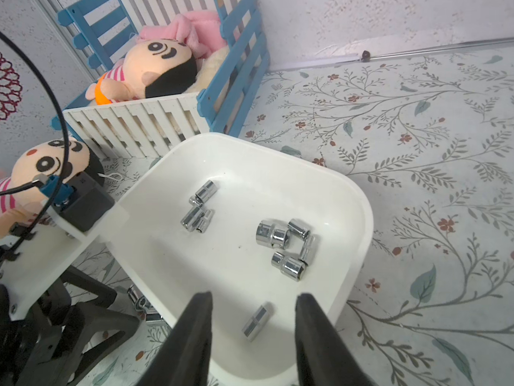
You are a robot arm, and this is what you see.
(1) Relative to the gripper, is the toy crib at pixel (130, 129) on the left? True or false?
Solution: True
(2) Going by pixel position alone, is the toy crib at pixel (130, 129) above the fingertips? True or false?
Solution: True
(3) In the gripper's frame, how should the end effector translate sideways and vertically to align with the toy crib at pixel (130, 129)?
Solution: Left by 19.6 centimeters, then down by 5.2 centimeters
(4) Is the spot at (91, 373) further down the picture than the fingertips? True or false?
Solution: True
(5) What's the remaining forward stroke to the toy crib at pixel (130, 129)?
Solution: 32.7 centimeters
